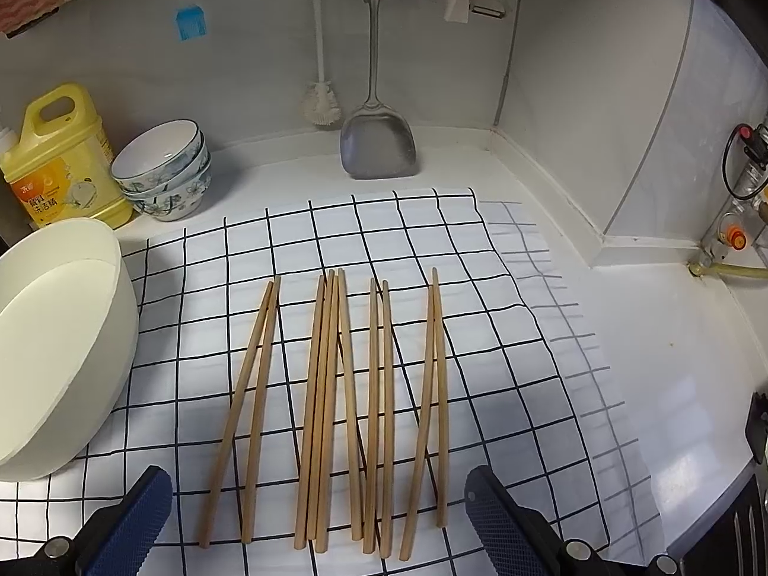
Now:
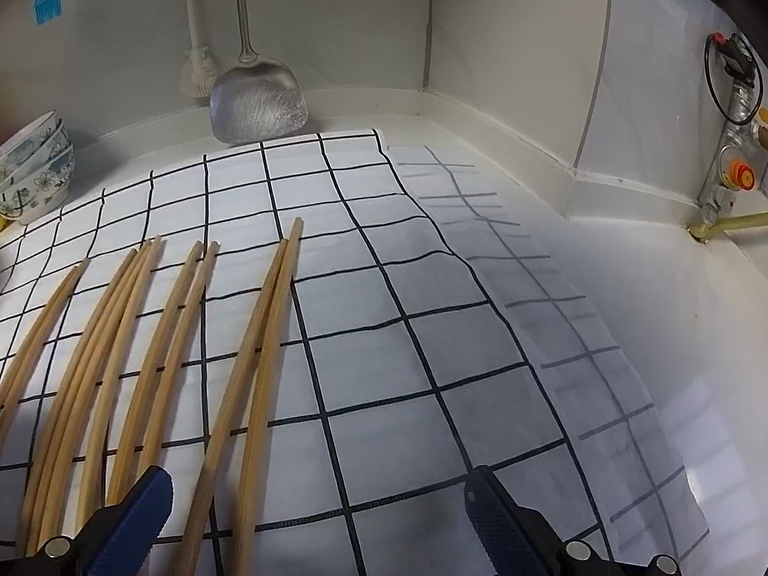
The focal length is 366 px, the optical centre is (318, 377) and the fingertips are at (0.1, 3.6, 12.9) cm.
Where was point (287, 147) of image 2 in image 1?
[414, 200]
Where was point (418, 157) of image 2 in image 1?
[500, 216]
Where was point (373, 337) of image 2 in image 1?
[487, 357]
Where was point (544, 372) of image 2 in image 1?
[566, 381]
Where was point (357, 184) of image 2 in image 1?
[464, 239]
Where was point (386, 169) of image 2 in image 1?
[481, 227]
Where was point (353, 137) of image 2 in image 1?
[458, 196]
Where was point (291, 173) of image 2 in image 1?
[419, 224]
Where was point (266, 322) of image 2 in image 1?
[433, 344]
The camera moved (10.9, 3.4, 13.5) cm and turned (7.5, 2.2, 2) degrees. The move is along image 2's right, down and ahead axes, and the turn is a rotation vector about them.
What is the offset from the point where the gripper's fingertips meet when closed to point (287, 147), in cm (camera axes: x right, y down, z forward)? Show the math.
In image 1: (414, 200)
Lens distortion: too large to triangulate
Depth by eye ≈ 24.8 cm
Right of the camera ≈ -2.4 cm
Down from the camera ≈ -18.3 cm
From the fingertips = (right, down, depth) − fingertips = (-2.4, -18.3, 24.8) − (0.1, 3.6, 12.9) = (-2.5, -21.9, 11.9) cm
Between the fingers? no
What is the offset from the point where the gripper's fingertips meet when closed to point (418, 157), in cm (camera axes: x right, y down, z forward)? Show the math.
In image 1: (500, 216)
Lens distortion: significant, but it mostly cancels in the depth
With the camera's turn undone = (500, 216) rotated by (-7.5, -2.2, -2) degrees = (470, 267)
Disparity in y = 267 − 157 = 110 px
Pixels from centre = 267 − 377 = -110 px
Depth = (focal length × move down − pixels from centre × move ahead) / disparity = (366 × 3.4 − (-110) × 13.5) / 110 = (1244.4 − (-1485)) / 110 = 2729.4 / 110 = 24.8 cm
Right of the camera ≈ 8.1 cm
Down from the camera ≈ -17.8 cm
From the fingertips = (right, down, depth) − fingertips = (8.1, -17.8, 24.8) − (0.1, 3.6, 12.9) = (8.0, -21.4, 11.9) cm
Between the fingers? no
